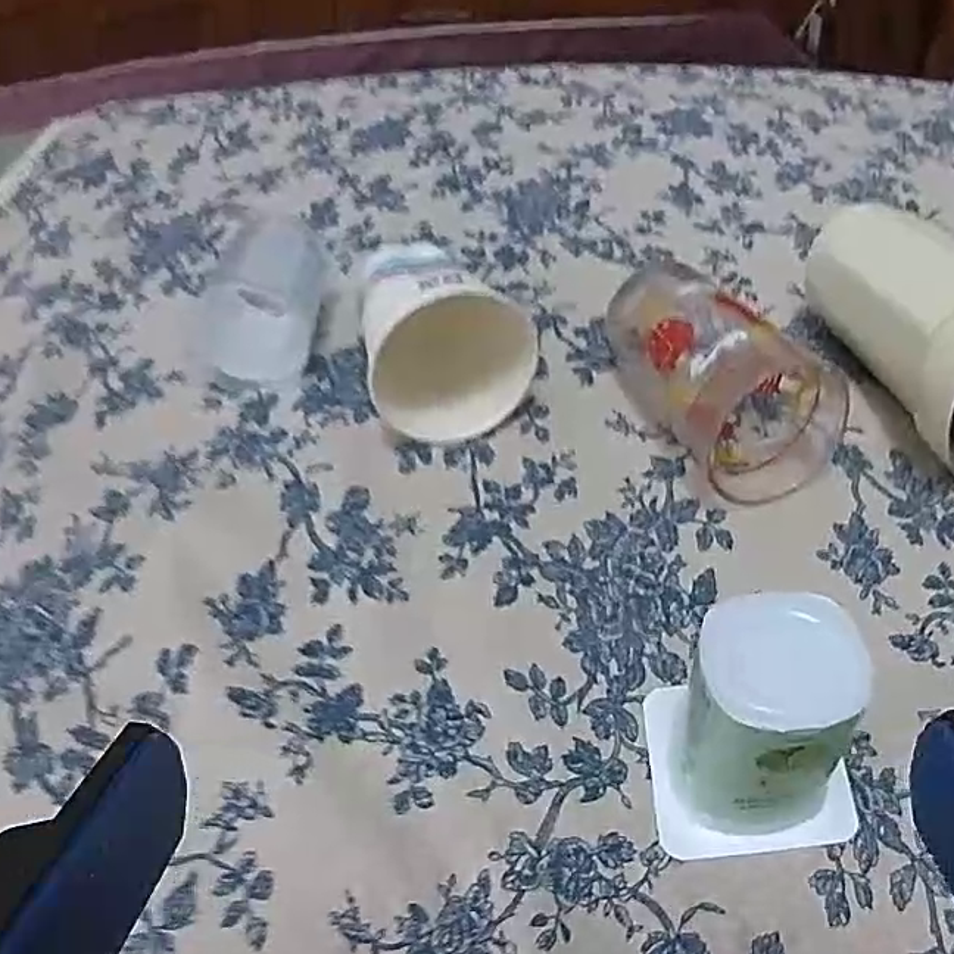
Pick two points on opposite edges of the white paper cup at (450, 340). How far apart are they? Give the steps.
Real size ≈ 7.0 cm
Endpoints: (365, 356), (533, 325)
Apparent size = √((533 − 365)² + (356 − 325)²) = 171 px
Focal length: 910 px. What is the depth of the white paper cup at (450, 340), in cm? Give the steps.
Distance from the camera = focal length × real size ÷ apparent size = 910 × 7.0 ÷ 171 = 37.3 cm
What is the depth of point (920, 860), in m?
0.246
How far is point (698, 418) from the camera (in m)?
0.337
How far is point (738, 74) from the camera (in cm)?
76.8
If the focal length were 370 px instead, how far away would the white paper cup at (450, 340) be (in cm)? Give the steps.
Distance from the camera = focal length × real size ÷ apparent size = 370 × 7.0 ÷ 171 = 15.1 cm
